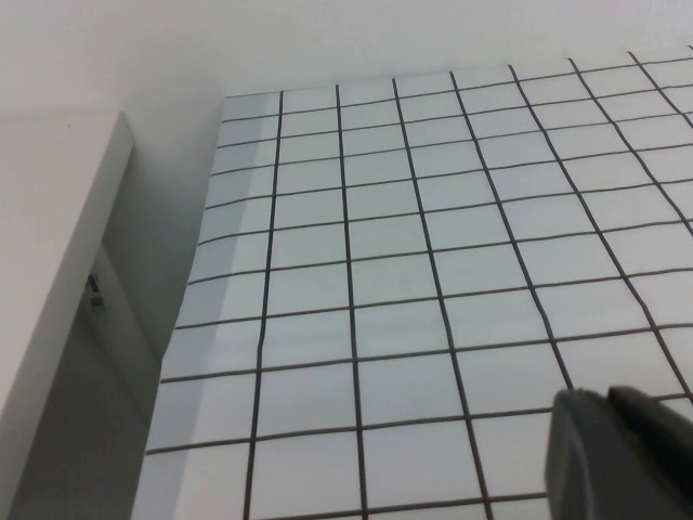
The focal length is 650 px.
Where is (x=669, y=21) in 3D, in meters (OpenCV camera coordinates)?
(0.298, -0.226, 0.599)

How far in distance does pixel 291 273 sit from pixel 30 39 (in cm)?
34.0

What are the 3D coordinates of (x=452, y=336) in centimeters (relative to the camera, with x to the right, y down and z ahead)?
(6.2, 3.8, 36.7)

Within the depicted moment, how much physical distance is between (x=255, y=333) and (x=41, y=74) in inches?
14.33

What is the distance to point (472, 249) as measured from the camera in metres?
0.424

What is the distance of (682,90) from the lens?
0.562 meters

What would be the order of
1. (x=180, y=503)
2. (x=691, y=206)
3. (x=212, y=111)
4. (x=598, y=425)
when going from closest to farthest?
(x=598, y=425), (x=180, y=503), (x=691, y=206), (x=212, y=111)

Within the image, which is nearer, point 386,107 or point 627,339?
point 627,339

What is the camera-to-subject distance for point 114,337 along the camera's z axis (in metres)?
0.724

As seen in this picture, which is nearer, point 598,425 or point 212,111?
point 598,425

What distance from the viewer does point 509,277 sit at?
399 mm

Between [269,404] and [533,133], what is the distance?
1.065ft

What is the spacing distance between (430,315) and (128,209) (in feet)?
1.374

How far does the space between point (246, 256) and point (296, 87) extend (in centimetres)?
23.7

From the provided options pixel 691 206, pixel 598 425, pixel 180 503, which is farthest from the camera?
pixel 691 206

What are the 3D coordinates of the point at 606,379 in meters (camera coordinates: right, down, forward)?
(0.134, 0.056, 0.333)

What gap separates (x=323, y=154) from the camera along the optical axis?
1.767 ft

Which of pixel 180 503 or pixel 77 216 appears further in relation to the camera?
pixel 77 216

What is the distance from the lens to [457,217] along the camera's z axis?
45.3 cm

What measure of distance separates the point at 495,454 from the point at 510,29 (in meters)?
0.425

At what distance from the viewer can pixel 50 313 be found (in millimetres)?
417

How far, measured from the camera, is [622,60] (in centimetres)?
61.5

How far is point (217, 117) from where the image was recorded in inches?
24.66
